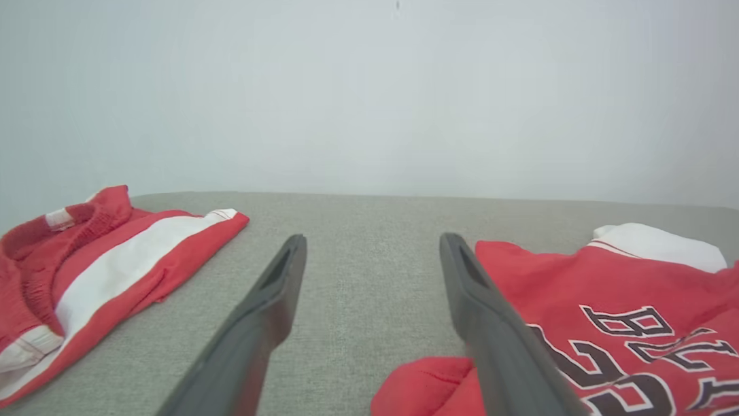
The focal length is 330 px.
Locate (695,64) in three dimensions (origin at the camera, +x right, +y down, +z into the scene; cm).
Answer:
(58.5, -25.8, 57.0)

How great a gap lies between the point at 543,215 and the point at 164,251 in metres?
0.438

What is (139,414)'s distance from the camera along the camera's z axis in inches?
6.90

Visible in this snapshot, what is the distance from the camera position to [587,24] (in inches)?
21.07

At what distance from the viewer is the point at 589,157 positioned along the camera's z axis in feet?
2.071

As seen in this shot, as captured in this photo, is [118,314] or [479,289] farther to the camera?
[118,314]

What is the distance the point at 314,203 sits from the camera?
419mm

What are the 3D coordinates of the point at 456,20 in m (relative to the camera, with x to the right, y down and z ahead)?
(0.135, -0.291, 0.521)

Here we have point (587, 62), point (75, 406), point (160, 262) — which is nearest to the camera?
point (75, 406)

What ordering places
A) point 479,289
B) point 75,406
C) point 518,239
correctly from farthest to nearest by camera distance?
point 518,239
point 75,406
point 479,289

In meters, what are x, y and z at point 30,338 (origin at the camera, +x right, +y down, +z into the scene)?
(-0.212, 0.081, 0.186)

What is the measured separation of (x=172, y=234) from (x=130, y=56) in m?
0.378

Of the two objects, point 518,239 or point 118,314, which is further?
point 518,239

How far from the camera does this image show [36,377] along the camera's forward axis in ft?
0.594

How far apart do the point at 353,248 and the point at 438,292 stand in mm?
97

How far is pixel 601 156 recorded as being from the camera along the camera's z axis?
631mm

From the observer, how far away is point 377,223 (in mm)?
376

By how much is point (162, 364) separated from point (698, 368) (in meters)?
0.334

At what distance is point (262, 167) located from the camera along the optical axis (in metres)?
0.588

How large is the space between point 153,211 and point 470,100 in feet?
1.666

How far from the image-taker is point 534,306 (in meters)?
0.242

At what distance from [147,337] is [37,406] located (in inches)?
2.68

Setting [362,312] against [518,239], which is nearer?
[362,312]
